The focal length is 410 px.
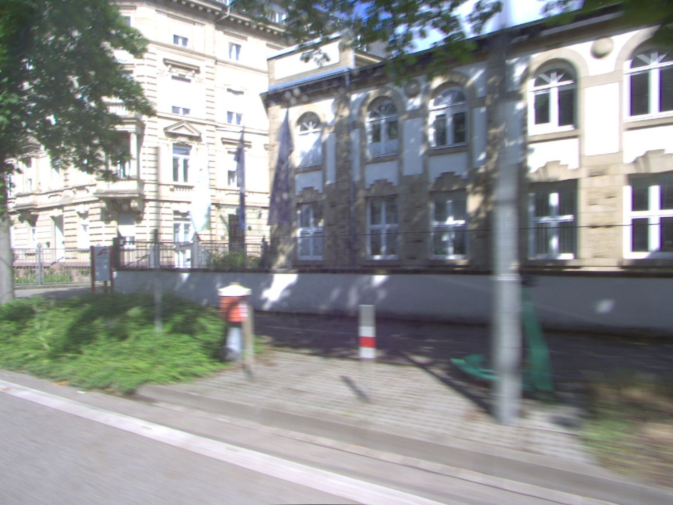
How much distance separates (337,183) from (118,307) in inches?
430

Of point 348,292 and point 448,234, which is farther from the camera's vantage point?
point 448,234

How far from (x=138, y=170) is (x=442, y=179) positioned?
658 inches

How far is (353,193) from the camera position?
15.7 m

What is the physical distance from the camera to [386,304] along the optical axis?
870 centimetres

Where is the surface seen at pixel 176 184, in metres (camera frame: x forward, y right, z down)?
(23.88, -9.40, -3.81)

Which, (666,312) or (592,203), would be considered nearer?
(666,312)

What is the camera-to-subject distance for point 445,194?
14838 mm

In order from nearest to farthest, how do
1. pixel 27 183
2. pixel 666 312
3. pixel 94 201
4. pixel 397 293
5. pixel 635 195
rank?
pixel 666 312 → pixel 397 293 → pixel 635 195 → pixel 94 201 → pixel 27 183

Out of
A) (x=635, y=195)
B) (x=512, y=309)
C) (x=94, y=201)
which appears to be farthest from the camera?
(x=94, y=201)

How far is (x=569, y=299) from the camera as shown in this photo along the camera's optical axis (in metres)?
7.17

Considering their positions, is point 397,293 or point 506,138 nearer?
point 506,138

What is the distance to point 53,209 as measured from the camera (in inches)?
1013

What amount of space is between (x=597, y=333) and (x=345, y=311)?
463cm

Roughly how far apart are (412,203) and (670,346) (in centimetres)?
920

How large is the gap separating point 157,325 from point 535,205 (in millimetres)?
12020

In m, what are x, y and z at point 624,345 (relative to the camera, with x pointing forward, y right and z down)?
(6.44, 4.37, 1.36)

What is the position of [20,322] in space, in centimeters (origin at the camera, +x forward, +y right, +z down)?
(719, -570, 122)

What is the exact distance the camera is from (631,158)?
1188 cm

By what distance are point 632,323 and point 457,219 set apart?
8278 millimetres

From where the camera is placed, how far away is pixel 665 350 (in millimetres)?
6049

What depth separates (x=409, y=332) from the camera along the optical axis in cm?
755

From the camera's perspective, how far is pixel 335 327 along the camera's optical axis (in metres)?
8.09
